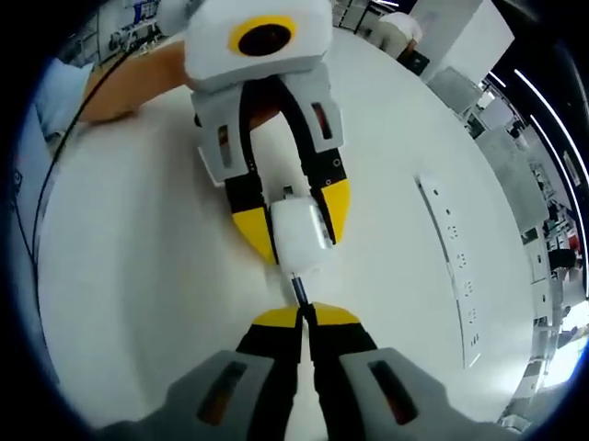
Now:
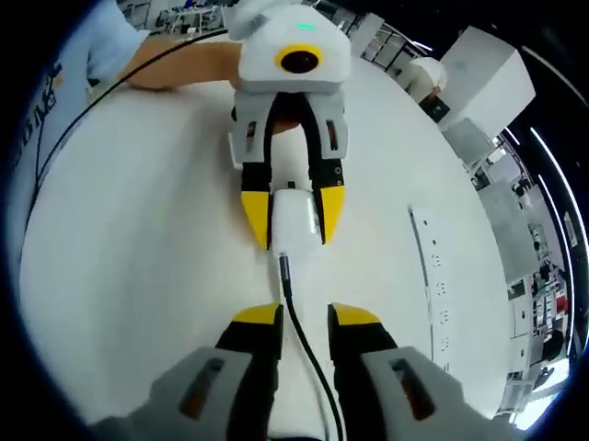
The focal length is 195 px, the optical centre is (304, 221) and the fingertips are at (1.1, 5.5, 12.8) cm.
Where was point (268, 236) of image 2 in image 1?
[275, 258]
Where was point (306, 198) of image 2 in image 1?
[308, 207]
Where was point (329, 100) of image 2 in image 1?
[311, 78]
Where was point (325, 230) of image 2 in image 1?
[335, 235]
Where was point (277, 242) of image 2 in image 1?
[286, 263]
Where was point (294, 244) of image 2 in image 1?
[304, 264]
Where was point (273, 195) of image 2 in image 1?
[270, 209]
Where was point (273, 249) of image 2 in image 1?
[283, 270]
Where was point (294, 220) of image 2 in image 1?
[299, 238]
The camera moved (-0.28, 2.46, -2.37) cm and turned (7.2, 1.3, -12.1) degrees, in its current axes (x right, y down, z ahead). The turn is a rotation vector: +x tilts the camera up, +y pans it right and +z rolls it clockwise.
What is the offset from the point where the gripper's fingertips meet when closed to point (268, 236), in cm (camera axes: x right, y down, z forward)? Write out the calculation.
Match in image 1: (275, 258)
Lens distortion: small
Corrected for the turn = (275, 258) rotated by (-7.2, -1.3, 12.1) degrees = (260, 276)
Parallax in y = 276 - 236 = 40 px
Pixels from centre = 276 - 221 = 55 px
Depth = (focal length * move down - pixels from centre * move ahead) / parallax = (195 * 2.46 - 55 * (-2.37)) / 40 = (479.7 - (-130.35)) / 40 = 610.05 / 40 = 15.3 cm
Right of the camera = (x - centre x) * depth / focal length = (268 - 304) * 15.3 / 195 = -2.8 cm
Down from the camera = (y - centre y) * depth / focal length = (236 - 221) * 15.3 / 195 = 1.2 cm
From the fingertips = (right, down, depth) - fingertips = (-2.8, 1.2, 15.3) - (1.1, 5.5, 12.8) = (-3.9, -4.3, 2.5) cm
Between the fingers? no
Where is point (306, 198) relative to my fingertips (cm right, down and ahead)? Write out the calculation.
Match in image 1: (308, 207)
Lens distortion: small
Corrected for the turn = (308, 207) rotated by (-7.2, -1.3, 12.1) degrees = (304, 232)
Parallax in y = 232 - 198 = 34 px
Pixels from centre = 232 - 221 = 11 px
Depth = (focal length * move down - pixels from centre * move ahead) / parallax = (195 * 2.46 - 11 * (-2.37)) / 34 = (479.7 - (-26.07)) / 34 = 505.77 / 34 = 14.9 cm
Right of the camera = (x - centre x) * depth / focal length = (306 - 304) * 14.9 / 195 = 0.2 cm
Down from the camera = (y - centre y) * depth / focal length = (198 - 221) * 14.9 / 195 = -1.8 cm
From the fingertips = (right, down, depth) - fingertips = (0.2, -1.8, 14.9) - (1.1, 5.5, 12.8) = (-0.9, -7.3, 2.1) cm
Between the fingers? no
